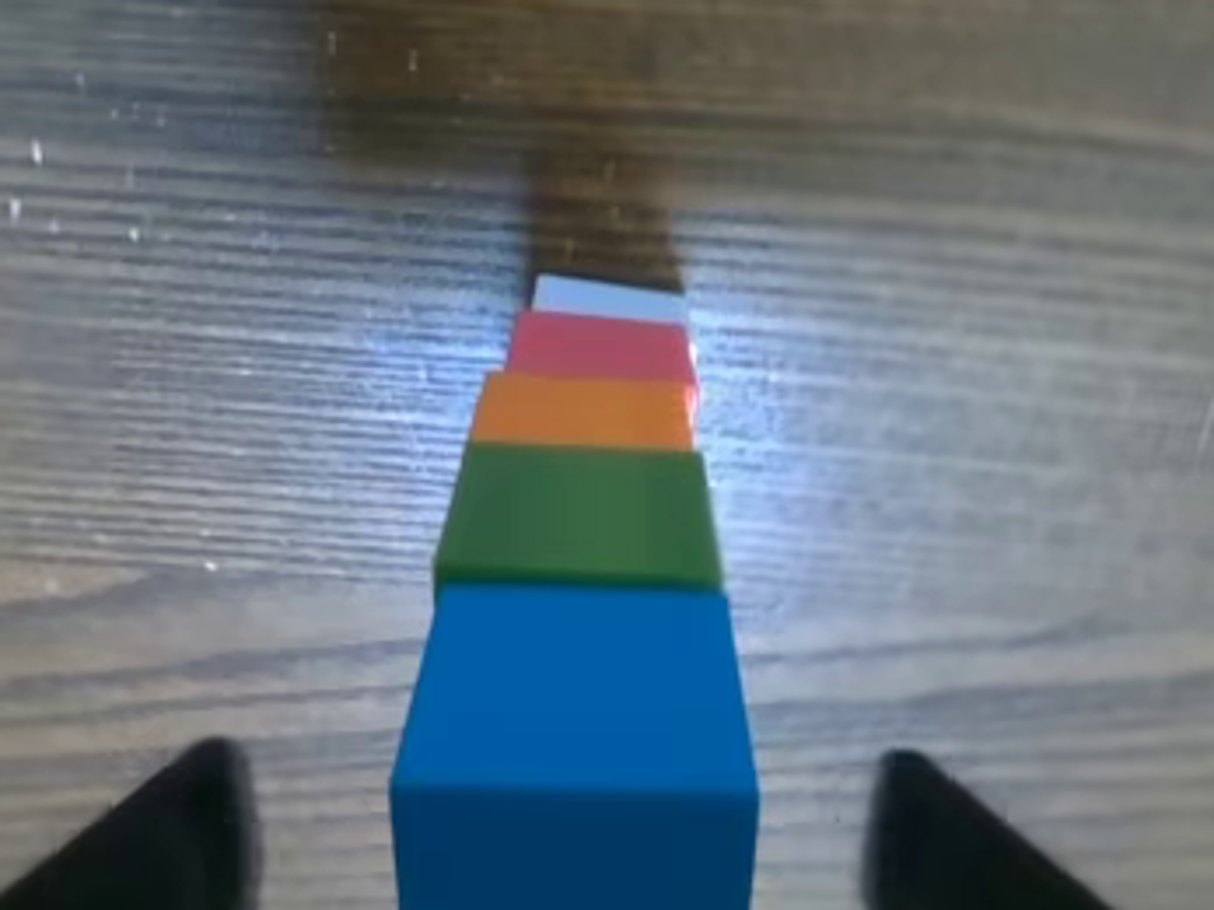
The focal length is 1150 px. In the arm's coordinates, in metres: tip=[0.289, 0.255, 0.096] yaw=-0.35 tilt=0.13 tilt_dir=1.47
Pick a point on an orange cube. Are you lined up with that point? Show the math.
Orange cube: pixel (554, 411)
Going straight down, the gripper lands at: (558, 808)
Gap right in the image ≈ -0.003 m
Gap up in the image ≈ 0.021 m
Image right, in the arm's axes = (cos(yaw), sin(yaw)) = (cos(-0.35), sin(-0.35)) = (0.939, -0.343)
Image up, in the arm's axes = (-sin(yaw), cos(yaw)) = (0.343, 0.939)
Move = gap right × image right + gap up × image up = -0.003 × (0.939, -0.343) + 0.021 × (0.343, 0.939) = (0.004, 0.021) m
Goal = tip + move = (0.289, 0.255) + (0.004, 0.021) = (0.293, 0.276) m
Distance to move = √(0.004² + 0.021²) = 0.021 m
Lined up (within 0.02 m)? 0.021 ≥ 0.02, so no
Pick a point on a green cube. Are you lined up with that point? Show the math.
Green cube: pixel (572, 516)
Going straight down, the gripper lands at: (558, 808)
Gap right in the image ≈ 0.000 m
Gap up in the image ≈ 0.019 m
Image right, in the arm's axes = (cos(yaw), sin(yaw)) = (cos(-0.35), sin(-0.35)) = (0.939, -0.343)
Image up, in the arm's axes = (-sin(yaw), cos(yaw)) = (0.343, 0.939)
Move = gap right × image right + gap up × image up = 0.000 × (0.939, -0.343) + 0.019 × (0.343, 0.939) = (0.007, 0.018) m
Goal = tip + move = (0.289, 0.255) + (0.007, 0.018) = (0.296, 0.273) m
Distance to move = √(0.007² + 0.018²) = 0.019 m
Lined up (within 0.02 m)? 0.019 < 0.02, so yes
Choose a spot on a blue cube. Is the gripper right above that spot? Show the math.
Blue cube: pixel (572, 789)
Going straight down, the gripper lands at: (558, 808)
Gap right in the image ≈ 0.001 m
Gap up in the image ≈ 0.016 m
Image right, in the arm's axes = (cos(yaw), sin(yaw)) = (cos(-0.35), sin(-0.35)) = (0.939, -0.343)
Image up, in the arm's axes = (-sin(yaw), cos(yaw)) = (0.343, 0.939)
Move = gap right × image right + gap up × image up = 0.001 × (0.939, -0.343) + 0.016 × (0.343, 0.939) = (0.006, 0.015) m
Goal = tip + move = (0.289, 0.255) + (0.006, 0.015) = (0.295, 0.270) m
Distance to move = √(0.006² + 0.015²) = 0.016 m
Lined up (within 0.02 m)? 0.016 < 0.02, so yes
